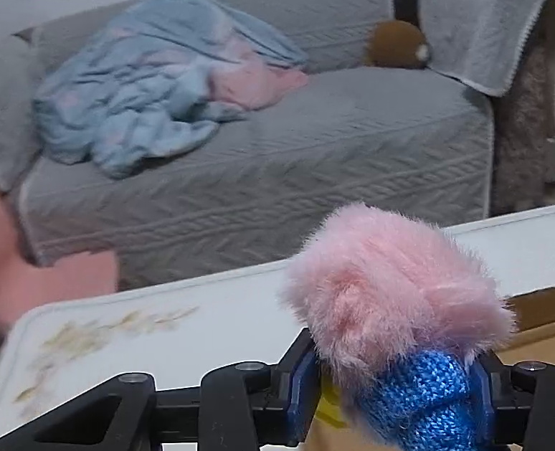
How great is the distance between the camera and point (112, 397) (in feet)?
0.307

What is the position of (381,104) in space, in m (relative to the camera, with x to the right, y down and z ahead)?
(0.251, -0.299, 1.278)

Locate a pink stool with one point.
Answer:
(16, 264)

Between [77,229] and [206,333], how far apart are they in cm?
81.3

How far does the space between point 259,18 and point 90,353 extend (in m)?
1.370

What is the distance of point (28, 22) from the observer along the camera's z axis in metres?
1.617

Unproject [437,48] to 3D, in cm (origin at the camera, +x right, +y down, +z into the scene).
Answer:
(44.8, -51.5, 143.9)

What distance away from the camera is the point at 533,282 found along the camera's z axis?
0.452 metres

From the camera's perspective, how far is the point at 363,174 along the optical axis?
1219 millimetres

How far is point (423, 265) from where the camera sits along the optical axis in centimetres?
12.9

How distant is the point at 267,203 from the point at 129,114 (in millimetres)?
395

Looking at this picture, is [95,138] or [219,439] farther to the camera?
[95,138]

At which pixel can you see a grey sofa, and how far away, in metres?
(282, 135), 1.229 metres

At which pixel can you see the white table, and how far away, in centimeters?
(124, 343), 48.5 centimeters

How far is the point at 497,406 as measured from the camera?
0.095 m

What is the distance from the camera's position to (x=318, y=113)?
1294 mm

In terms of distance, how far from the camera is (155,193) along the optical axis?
3.854 ft

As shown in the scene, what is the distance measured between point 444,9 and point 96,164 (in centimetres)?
99.5

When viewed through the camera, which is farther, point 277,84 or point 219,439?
point 277,84

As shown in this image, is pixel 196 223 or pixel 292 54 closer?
pixel 196 223
